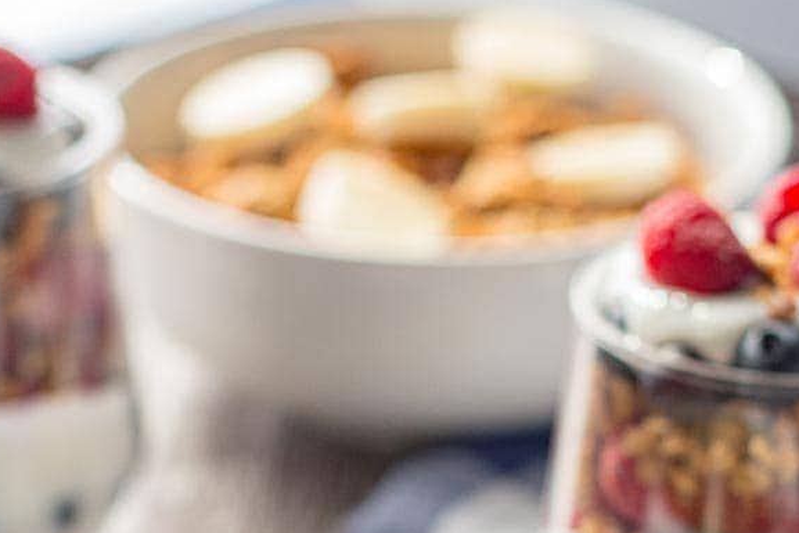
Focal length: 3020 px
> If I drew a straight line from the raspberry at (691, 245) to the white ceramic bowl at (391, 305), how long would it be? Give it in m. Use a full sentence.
Measured in 3D, the distance from the raspberry at (691, 245) to the white ceramic bowl at (391, 305) is 0.131 metres.
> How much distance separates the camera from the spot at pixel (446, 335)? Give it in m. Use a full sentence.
In camera coordinates, the spot at pixel (446, 335) has a depth of 0.639 metres.
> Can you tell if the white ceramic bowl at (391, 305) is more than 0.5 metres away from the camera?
Yes.
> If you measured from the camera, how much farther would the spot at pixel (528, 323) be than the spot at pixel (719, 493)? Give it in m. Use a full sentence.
With the spot at pixel (719, 493) set to zero depth, the spot at pixel (528, 323) sits at 0.126 metres.
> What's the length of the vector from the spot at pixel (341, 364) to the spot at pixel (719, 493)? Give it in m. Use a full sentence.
The straight-line distance between the spot at pixel (341, 364) and the spot at pixel (719, 493) is 0.151 metres.
